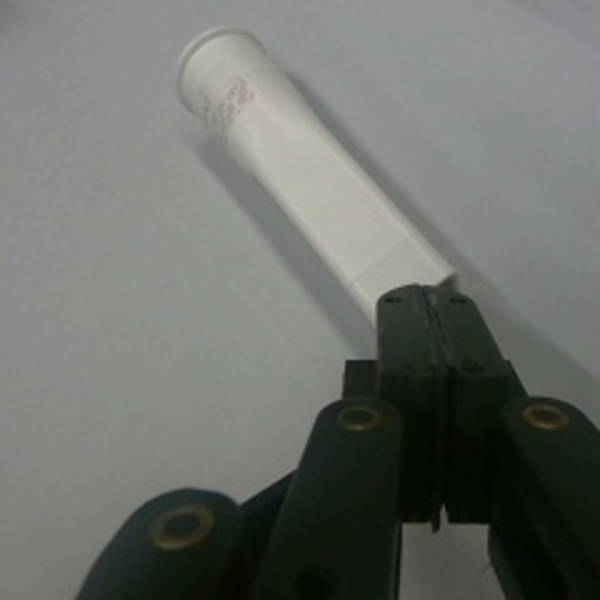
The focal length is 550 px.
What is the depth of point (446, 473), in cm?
7.8
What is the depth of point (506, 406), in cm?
7.3
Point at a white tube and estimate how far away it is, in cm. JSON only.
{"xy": [241, 93], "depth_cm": 12.4}
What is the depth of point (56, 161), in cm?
17.1
